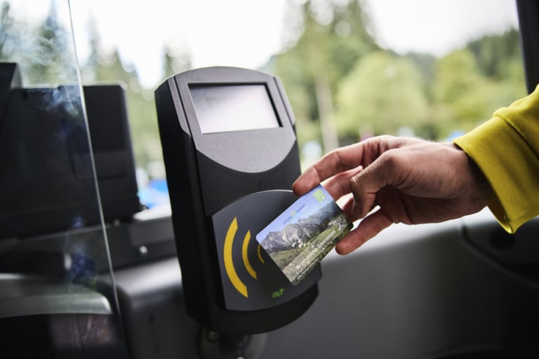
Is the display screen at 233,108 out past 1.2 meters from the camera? no
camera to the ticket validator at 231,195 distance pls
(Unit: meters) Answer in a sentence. It's 0.628 meters away.
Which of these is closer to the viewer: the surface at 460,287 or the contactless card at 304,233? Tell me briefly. The contactless card at 304,233, I think.
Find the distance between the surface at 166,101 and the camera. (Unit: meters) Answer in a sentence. The surface at 166,101 sits about 0.633 meters away.
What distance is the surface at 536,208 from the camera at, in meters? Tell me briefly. Around 0.690 meters.
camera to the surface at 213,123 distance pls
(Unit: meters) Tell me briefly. Roughly 0.651 meters from the viewpoint.
